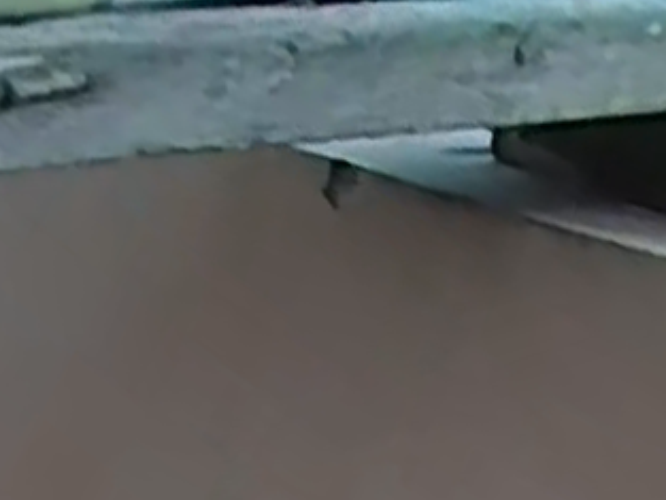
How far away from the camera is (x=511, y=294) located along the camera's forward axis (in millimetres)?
556

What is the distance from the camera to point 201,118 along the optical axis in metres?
0.402

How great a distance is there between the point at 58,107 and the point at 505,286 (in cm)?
20.8

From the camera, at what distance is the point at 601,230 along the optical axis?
0.517 m

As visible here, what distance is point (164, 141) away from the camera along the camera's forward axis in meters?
0.399

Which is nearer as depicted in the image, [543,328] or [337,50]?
[337,50]

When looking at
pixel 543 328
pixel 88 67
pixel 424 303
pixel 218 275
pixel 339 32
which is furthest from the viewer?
pixel 218 275

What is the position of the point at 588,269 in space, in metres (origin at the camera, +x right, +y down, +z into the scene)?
(0.080, 0.006, 0.518)

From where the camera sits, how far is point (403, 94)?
0.433m

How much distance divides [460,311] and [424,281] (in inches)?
0.84

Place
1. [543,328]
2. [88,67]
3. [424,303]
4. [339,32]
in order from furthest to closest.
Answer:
[424,303], [543,328], [339,32], [88,67]

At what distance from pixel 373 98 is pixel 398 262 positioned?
0.210 meters

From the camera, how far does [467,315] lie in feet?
1.956

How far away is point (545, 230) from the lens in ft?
1.772

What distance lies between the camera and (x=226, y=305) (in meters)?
0.887

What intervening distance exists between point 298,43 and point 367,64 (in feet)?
0.063

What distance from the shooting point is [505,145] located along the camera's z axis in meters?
0.663

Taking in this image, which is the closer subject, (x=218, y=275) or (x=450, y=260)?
(x=450, y=260)

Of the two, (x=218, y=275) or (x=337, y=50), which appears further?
(x=218, y=275)

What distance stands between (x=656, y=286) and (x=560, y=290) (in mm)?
43

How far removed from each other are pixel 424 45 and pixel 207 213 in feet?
1.354

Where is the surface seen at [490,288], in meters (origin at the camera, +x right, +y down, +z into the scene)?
(0.054, 0.013, 0.568)

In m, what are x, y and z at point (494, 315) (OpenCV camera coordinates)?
(0.056, 0.023, 0.572)
